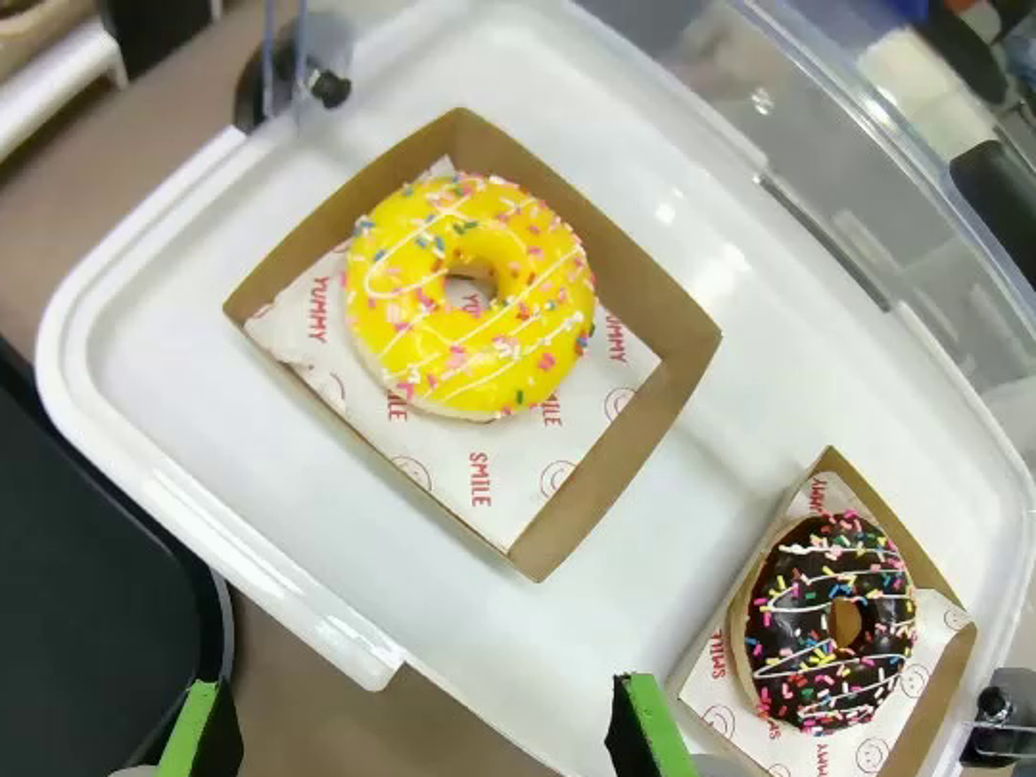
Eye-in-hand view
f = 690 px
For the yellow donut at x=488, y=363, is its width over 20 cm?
No.
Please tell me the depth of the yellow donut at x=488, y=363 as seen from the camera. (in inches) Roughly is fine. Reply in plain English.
In this image, the depth of the yellow donut at x=488, y=363 is roughly 9 in.
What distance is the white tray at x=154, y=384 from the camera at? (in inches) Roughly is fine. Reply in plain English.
The white tray at x=154, y=384 is at a depth of 9 in.
